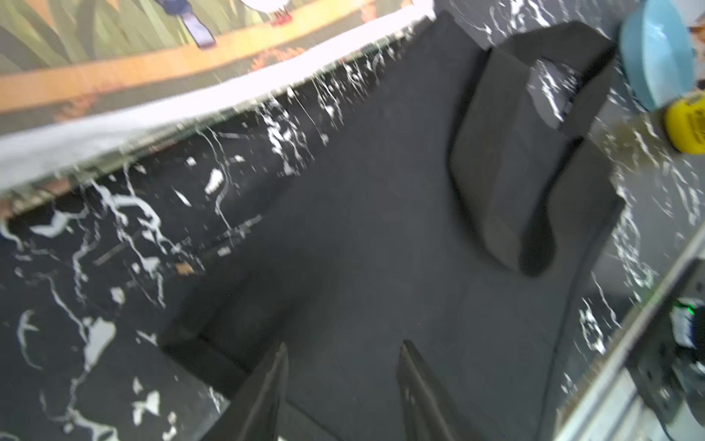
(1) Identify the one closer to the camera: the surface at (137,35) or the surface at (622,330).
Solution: surface at (137,35)
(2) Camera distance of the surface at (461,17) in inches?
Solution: 9.6
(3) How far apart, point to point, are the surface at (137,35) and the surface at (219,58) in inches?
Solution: 1.7
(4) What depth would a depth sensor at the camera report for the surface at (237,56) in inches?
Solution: 6.1
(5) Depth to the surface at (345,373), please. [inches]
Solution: 6.4
